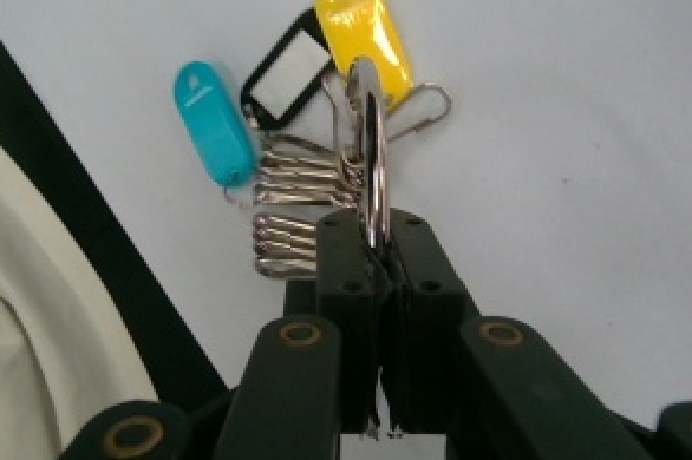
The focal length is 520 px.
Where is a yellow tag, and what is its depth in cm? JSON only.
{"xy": [355, 22], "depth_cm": 16.5}
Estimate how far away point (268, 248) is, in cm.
17.7
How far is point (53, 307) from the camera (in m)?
0.294
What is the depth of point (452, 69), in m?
0.163
